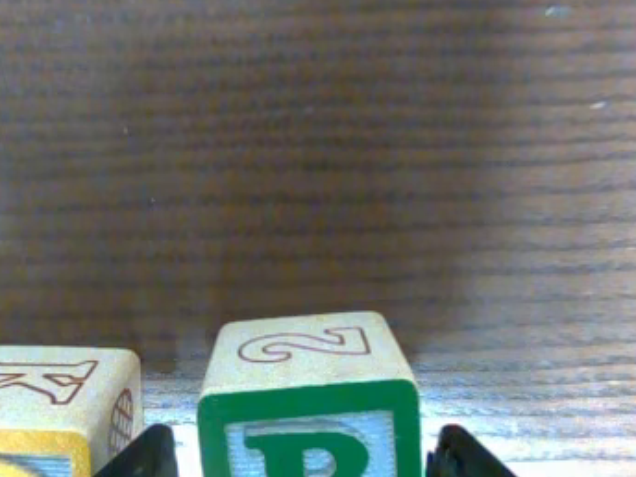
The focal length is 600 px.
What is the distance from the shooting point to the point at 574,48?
0.337ft

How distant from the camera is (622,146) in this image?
0.349 feet

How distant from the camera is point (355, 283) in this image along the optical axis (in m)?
0.11

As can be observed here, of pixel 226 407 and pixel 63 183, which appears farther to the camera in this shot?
pixel 63 183

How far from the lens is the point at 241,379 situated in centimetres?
8.3

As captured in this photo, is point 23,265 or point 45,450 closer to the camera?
point 45,450

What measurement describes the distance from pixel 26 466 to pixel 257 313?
44 mm

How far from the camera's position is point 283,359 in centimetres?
8.9

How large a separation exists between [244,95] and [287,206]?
0.02 m

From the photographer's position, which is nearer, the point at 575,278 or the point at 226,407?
the point at 226,407

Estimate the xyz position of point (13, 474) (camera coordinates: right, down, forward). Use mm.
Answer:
(-42, 33, 81)

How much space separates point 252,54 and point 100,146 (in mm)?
30

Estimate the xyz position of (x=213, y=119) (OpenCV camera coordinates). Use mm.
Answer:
(-18, -20, 102)

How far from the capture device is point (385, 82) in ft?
0.34

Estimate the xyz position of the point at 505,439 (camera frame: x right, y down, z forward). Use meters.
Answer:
(0.036, 0.039, 0.116)

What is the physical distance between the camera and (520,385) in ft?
0.37

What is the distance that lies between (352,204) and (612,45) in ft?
0.17

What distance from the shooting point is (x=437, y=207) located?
4.20 inches

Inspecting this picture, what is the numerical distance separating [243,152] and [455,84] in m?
0.04

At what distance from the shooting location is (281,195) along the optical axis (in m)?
0.10
